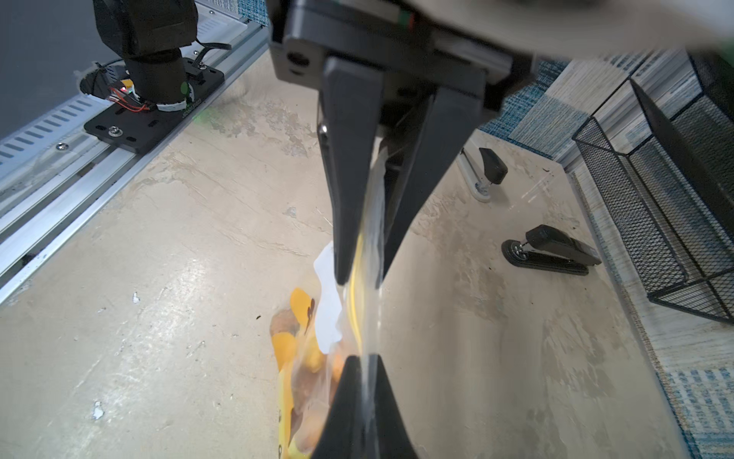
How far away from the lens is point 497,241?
0.41m

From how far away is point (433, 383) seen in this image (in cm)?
27.1

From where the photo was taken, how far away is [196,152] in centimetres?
34.5

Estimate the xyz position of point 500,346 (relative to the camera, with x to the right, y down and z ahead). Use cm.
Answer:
(16.7, 13.6, 31.5)

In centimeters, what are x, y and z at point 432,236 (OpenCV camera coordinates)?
(10.3, 1.2, 38.1)

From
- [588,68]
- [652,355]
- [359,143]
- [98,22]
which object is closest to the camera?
[359,143]

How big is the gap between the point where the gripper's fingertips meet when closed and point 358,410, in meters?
0.02

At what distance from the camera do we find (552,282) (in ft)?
1.31

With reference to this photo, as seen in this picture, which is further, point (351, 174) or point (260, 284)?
point (260, 284)

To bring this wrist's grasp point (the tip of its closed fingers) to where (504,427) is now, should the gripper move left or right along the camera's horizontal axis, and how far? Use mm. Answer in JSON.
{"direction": "right", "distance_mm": 146}

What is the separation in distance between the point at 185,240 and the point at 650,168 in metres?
0.75

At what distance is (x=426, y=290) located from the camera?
1.079 ft

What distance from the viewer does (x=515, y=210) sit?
1.544ft

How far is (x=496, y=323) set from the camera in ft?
1.09

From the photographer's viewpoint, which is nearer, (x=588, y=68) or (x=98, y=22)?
(x=98, y=22)

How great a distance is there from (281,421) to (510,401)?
0.24 m

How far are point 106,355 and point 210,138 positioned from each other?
0.864ft

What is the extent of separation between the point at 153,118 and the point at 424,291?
0.41 m

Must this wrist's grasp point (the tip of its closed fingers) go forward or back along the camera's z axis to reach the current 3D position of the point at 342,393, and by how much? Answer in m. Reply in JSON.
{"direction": "back", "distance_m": 0.020}

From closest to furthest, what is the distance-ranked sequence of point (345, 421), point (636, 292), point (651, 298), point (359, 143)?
point (345, 421) → point (359, 143) → point (651, 298) → point (636, 292)

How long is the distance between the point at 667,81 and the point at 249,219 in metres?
0.75

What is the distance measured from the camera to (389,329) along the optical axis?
0.29 metres

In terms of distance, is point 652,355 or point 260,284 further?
point 652,355

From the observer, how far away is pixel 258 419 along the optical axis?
0.22 metres

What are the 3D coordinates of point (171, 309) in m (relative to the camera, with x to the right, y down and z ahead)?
(-0.179, 0.072, 0.242)

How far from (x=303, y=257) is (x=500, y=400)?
26.5 cm

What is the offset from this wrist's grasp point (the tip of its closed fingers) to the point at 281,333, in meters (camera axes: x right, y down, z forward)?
(-0.082, 0.047, 0.159)
